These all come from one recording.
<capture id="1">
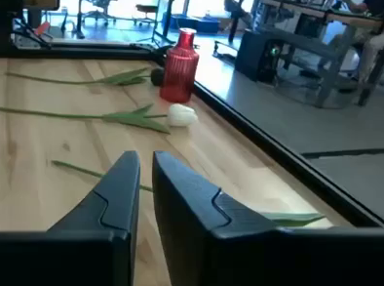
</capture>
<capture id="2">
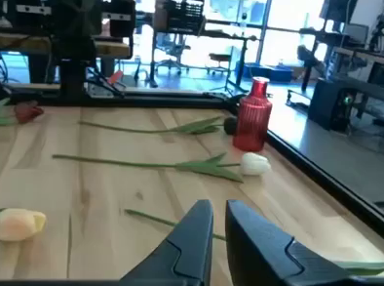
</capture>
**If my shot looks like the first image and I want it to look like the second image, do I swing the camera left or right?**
left

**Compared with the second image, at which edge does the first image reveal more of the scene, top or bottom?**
bottom

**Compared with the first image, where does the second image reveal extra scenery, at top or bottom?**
top

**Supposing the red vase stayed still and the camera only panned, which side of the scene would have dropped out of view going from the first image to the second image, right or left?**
right

